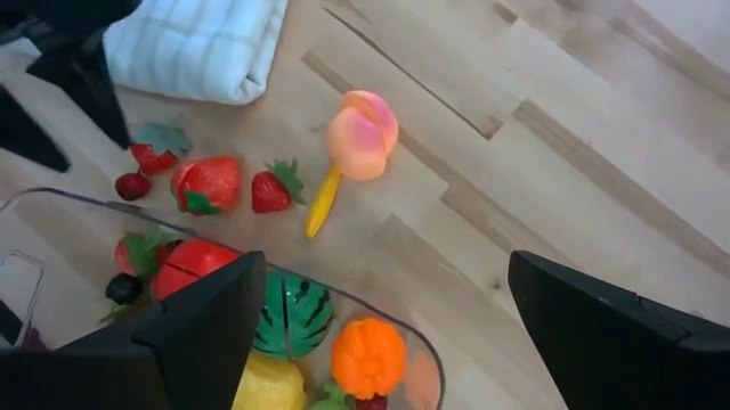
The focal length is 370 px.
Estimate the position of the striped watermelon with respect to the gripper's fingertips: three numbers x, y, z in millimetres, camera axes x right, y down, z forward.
(-51, 42, 120)
